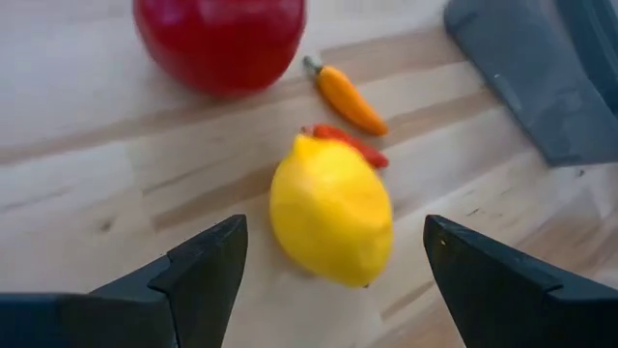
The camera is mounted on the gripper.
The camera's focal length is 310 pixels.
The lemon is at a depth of 120 millimeters.
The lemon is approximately 57 millimeters in width.
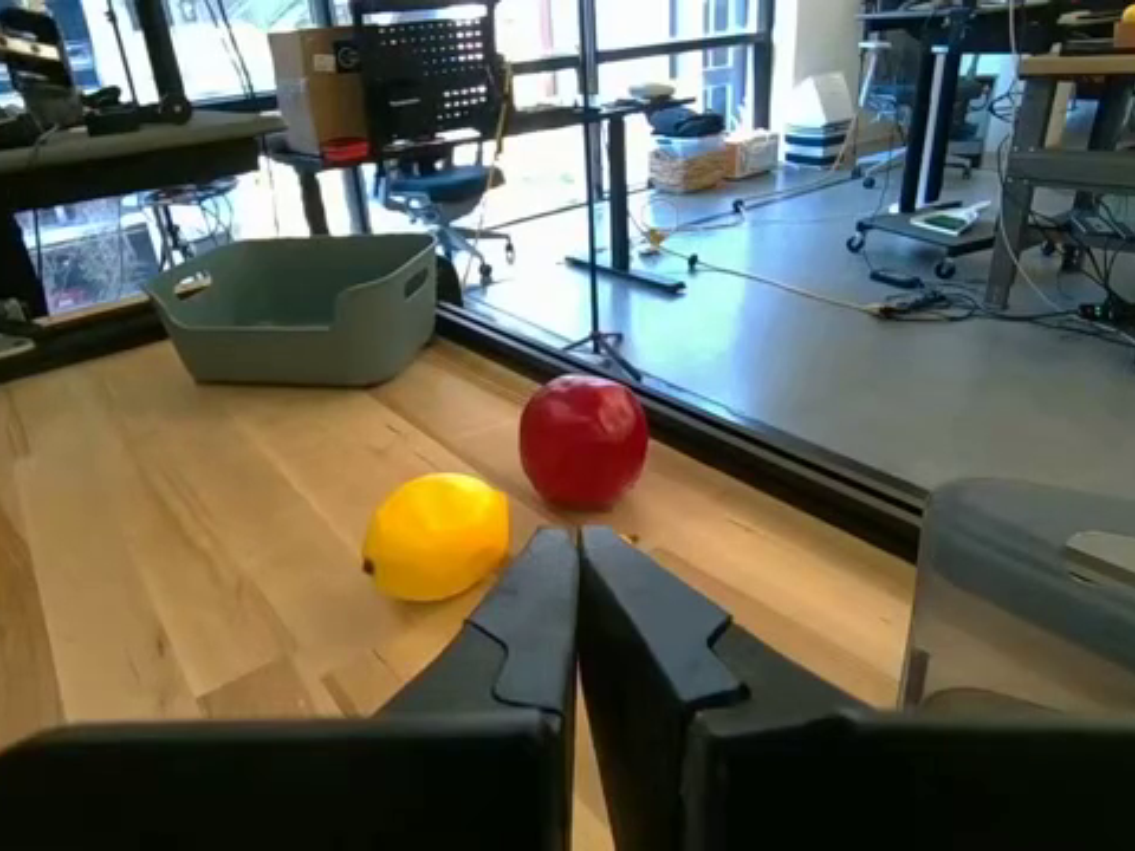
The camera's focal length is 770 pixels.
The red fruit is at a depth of 367 millimeters.
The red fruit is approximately 65 millimeters in width.
